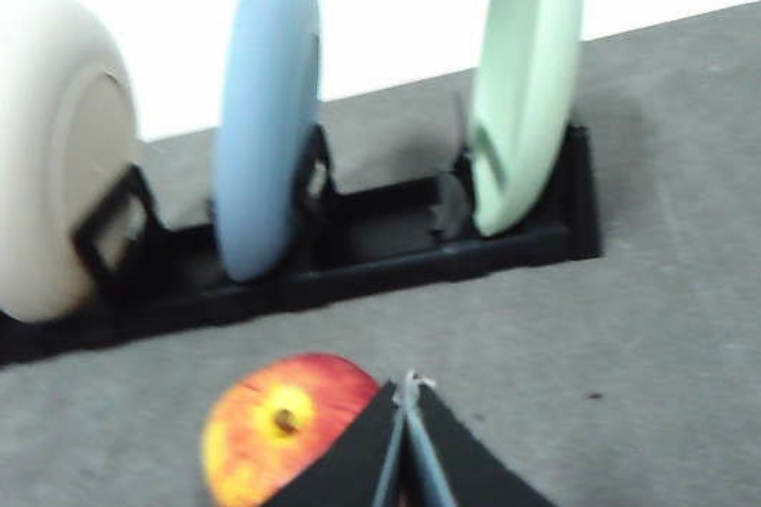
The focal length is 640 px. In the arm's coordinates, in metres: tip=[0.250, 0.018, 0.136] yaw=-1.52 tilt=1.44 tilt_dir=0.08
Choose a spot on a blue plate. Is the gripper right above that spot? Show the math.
Blue plate: at (268, 122)
Going straight down, the gripper lands: below the image
Error right in the image ≈ -0.068 m
Error up in the image ≈ 0.203 m
Image right, in the arm's axes = (cos(yaw), sin(yaw)) = (cos(-1.52), sin(-1.52)) = (0.051, -0.999)
Image up, in the arm's axes = (-sin(yaw), cos(yaw)) = (0.999, 0.051)
Move = error right × image right + error up × image up = -0.068 × (0.051, -0.999) + 0.203 × (0.999, 0.051) = (0.199, 0.078) m
New position = tip + move = (0.250, 0.018) + (0.199, 0.078) = (0.449, 0.096) m
Distance to move = √(0.199² + 0.078²) = 0.214 m
Lined up (within 0.02 m)? 0.214 ≥ 0.02, so no
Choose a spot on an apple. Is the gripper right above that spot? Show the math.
Apple: at (278, 418)
Going straight down, the gripper lands: below the image
Error right in the image ≈ -0.062 m
Error up in the image ≈ 0.072 m
Image right, in the arm's axes = (cos(yaw), sin(yaw)) = (cos(-1.52), sin(-1.52)) = (0.051, -0.999)
Image up, in the arm's axes = (-sin(yaw), cos(yaw)) = (0.999, 0.051)
Move = error right × image right + error up × image up = -0.062 × (0.051, -0.999) + 0.072 × (0.999, 0.051) = (0.069, 0.066) m
New position = tip + move = (0.250, 0.018) + (0.069, 0.066) = (0.319, 0.084) m
Distance to move = √(0.069² + 0.066²) = 0.095 m
Lined up (within 0.02 m)? 0.095 ≥ 0.02, so no
